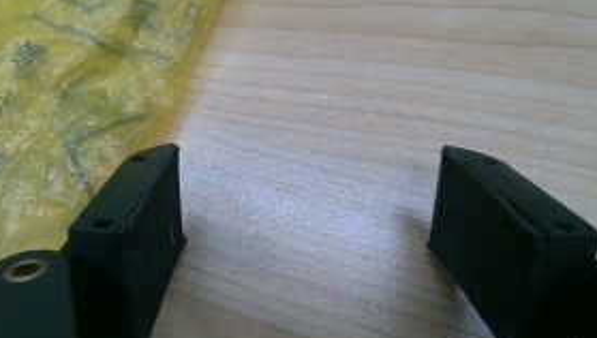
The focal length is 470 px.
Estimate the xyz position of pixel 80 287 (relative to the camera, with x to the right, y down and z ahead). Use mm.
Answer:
(-31, 17, 65)

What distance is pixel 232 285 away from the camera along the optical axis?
104 millimetres

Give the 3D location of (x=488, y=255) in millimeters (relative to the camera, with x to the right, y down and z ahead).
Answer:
(30, 14, 76)

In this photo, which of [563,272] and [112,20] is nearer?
[563,272]

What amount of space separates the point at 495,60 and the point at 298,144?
0.065 meters

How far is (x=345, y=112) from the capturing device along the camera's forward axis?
0.127m

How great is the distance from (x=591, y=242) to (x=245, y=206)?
2.78 inches

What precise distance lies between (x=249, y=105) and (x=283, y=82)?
0.49 inches

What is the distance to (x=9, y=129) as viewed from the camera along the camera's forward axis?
92 mm

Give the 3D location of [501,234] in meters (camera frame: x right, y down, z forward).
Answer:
(0.031, 0.010, 0.073)

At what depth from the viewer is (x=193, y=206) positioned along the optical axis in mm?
112

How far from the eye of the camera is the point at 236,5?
145mm

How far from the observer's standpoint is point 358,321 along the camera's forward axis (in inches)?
4.02

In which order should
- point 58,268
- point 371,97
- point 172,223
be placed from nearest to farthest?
point 58,268 → point 172,223 → point 371,97

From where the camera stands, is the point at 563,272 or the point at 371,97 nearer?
the point at 563,272

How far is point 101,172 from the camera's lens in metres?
0.093

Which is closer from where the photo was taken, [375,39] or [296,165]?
[296,165]

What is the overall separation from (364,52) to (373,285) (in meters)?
0.068

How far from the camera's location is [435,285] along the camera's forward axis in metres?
0.107

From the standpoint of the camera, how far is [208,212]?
111 millimetres

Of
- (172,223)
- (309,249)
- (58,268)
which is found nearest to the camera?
(58,268)

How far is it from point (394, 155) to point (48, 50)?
88mm

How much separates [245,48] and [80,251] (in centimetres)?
8.8
